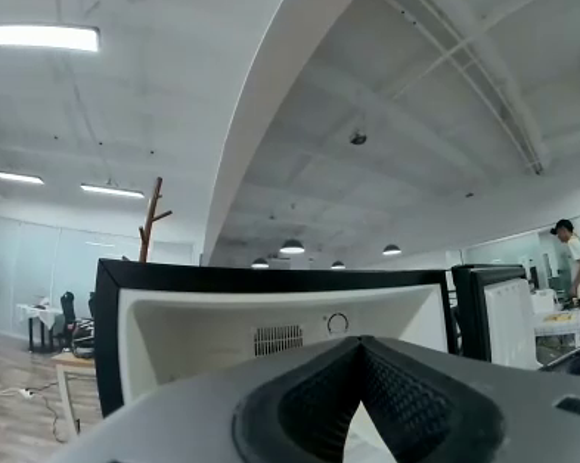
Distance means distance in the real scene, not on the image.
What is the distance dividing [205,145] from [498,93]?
409.1 centimetres

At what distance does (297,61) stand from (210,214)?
2037 mm

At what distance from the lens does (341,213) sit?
5.261 meters

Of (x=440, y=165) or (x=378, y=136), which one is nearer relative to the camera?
(x=378, y=136)

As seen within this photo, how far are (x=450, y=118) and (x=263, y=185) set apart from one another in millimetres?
3389

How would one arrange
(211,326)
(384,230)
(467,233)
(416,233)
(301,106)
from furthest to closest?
1. (384,230)
2. (416,233)
3. (467,233)
4. (301,106)
5. (211,326)

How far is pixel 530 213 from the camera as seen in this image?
2920 millimetres

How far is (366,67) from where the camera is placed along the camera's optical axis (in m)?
2.001

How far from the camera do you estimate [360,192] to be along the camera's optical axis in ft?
14.499

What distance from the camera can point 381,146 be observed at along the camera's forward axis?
3193 millimetres

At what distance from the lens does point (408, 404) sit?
61 millimetres

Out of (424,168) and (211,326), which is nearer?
(211,326)

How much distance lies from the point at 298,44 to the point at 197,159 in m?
3.481

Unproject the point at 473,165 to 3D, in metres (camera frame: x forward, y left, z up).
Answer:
(3.242, -3.443, 1.326)

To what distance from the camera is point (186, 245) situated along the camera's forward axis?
15.175 ft

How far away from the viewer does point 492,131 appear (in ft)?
7.792

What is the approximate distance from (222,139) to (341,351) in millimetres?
3699

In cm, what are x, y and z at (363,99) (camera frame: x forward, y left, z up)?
(242.1, -83.8, 166.5)

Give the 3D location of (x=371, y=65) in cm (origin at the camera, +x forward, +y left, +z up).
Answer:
(197.7, -77.6, 183.0)

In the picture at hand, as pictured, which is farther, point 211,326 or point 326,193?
point 326,193

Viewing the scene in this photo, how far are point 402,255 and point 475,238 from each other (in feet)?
6.242

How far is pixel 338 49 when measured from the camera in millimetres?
1869

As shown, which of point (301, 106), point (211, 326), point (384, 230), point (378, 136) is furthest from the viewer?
point (384, 230)
